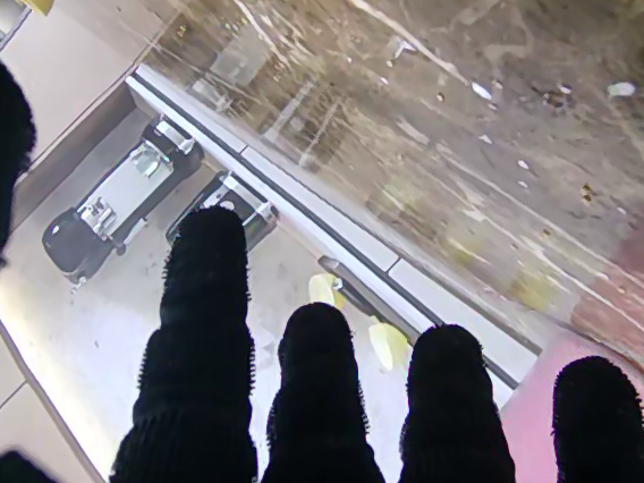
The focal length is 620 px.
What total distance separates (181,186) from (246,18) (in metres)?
0.54

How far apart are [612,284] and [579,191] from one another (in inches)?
2.37

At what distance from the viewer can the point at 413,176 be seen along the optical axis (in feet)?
0.87

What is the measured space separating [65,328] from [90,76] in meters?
0.37

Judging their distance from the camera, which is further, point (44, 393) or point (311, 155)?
point (44, 393)

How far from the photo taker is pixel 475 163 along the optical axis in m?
0.20

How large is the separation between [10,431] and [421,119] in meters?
0.65

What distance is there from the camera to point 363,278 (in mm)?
661

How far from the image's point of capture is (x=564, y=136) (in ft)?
0.47

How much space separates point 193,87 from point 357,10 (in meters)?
0.33

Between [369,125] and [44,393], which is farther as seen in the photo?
[44,393]

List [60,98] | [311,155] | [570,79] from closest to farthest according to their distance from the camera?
[570,79], [311,155], [60,98]

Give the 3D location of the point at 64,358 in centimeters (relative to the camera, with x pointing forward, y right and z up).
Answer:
(69.3, -28.8, -12.9)

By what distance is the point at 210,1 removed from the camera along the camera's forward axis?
245 millimetres

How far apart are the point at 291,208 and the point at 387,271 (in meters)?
0.13

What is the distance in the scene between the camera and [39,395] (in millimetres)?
682

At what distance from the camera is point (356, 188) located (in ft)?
1.24

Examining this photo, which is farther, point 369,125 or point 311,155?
point 311,155

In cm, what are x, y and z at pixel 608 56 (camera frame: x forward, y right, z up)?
(10.7, 5.0, 3.2)

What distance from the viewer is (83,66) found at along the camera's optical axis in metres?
0.86

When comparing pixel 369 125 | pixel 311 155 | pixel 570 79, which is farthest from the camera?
pixel 311 155

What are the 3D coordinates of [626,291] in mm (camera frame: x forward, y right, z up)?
(208, 99, -16)

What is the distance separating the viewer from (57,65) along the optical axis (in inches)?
34.25
